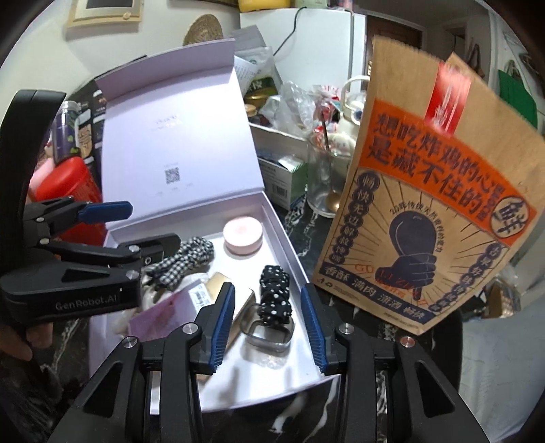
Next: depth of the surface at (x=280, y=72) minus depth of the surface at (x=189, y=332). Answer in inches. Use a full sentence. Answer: The distance from the camera to the surface at (x=280, y=72) exceeds that to the surface at (x=189, y=332) by 23.7 in.
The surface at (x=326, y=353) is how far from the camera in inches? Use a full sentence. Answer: In this image, the depth of the surface at (x=326, y=353) is roughly 2.7 in.
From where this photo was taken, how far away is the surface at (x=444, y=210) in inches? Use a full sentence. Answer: From where the picture was taken, the surface at (x=444, y=210) is about 3.9 in away.
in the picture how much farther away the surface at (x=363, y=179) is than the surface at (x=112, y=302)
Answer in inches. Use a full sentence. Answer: The surface at (x=363, y=179) sits deeper in the scene than the surface at (x=112, y=302), by 1.7 in.
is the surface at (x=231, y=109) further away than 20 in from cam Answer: No
